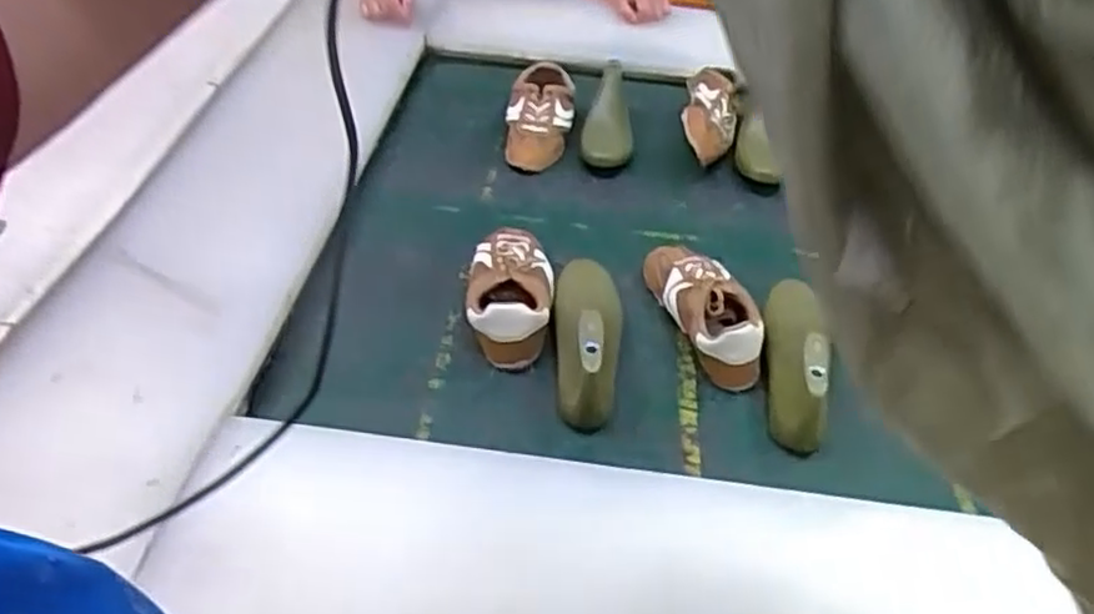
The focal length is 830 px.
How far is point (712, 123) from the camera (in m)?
1.155
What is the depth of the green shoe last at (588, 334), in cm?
84.7
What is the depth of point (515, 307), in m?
0.867
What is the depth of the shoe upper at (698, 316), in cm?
91.4
